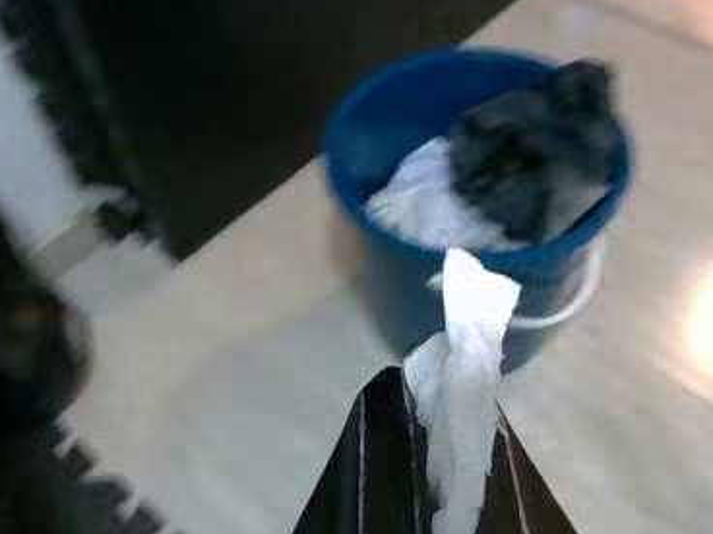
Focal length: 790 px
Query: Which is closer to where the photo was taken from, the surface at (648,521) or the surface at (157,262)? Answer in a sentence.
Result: Checking the surface at (648,521) against the surface at (157,262), the one with less depth is the surface at (648,521).
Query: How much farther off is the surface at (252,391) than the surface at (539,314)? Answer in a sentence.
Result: The offset in depth of the surface at (252,391) relative to the surface at (539,314) is 116 millimeters.
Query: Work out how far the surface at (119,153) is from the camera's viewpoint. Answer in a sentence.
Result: The range from the camera to the surface at (119,153) is 837 millimeters.
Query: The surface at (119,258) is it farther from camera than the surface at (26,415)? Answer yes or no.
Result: Yes.
